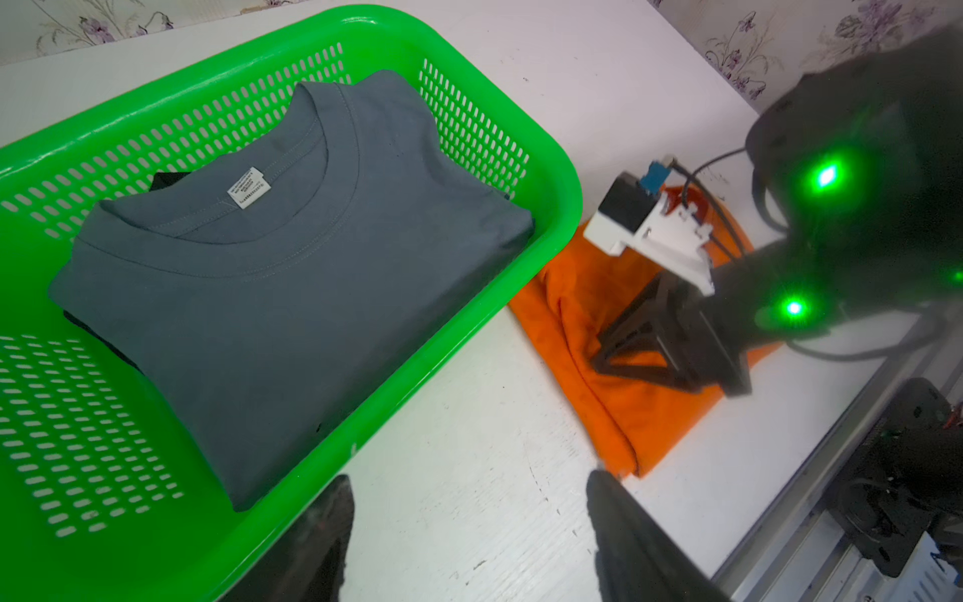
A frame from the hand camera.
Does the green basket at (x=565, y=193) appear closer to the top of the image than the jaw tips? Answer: Yes.
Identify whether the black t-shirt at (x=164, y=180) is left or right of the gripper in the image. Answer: Left, judging by the image.
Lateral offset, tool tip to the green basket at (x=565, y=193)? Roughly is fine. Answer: I'd say 3in right.
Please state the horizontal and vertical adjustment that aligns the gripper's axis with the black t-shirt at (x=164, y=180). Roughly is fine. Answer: Move the gripper 9in left and 2in up.
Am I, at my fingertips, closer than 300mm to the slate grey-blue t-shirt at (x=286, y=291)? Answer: yes
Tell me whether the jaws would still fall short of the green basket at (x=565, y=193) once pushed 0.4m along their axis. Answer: no
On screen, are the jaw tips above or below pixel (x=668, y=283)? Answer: The jaw tips appear below pixel (x=668, y=283) in the image.
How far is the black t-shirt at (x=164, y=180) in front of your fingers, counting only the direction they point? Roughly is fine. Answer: About 8in.
